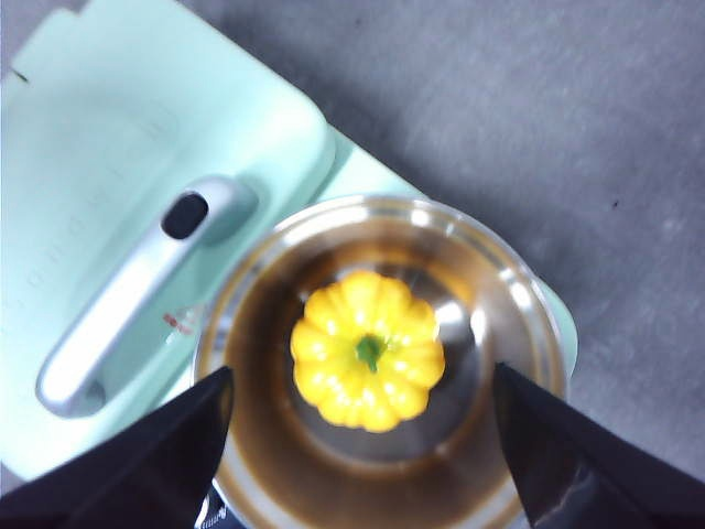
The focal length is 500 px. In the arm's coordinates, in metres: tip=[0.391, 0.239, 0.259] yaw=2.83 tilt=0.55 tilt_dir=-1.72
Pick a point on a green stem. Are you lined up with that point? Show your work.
Green stem: pixel (370, 347)
Spot straight below the gripper: (384, 367)
Offset right in the image ≈ -0.006 m
Offset up in the image ≈ 0.010 m
Image right, in the arm's axes = (cos(yaw), sin(yaw)) = (cos(2.83), sin(2.83)) = (-0.952, 0.307)
Image up, in the arm's axes = (-sin(yaw), cos(yaw)) = (-0.307, -0.952)
Move = offset right * image right + offset up * image up = -0.006 * (-0.952, 0.307) + 0.010 * (-0.307, -0.952) = (0.003, -0.011) m
Goal = tip + move = (0.391, 0.239) + (0.003, -0.011) = (0.394, 0.228) m
Length of the move = sqrt(0.003^2 + (-0.011)^2) = 0.011 m
Lined up (within 0.02 m)? 0.011 < 0.02, so yes
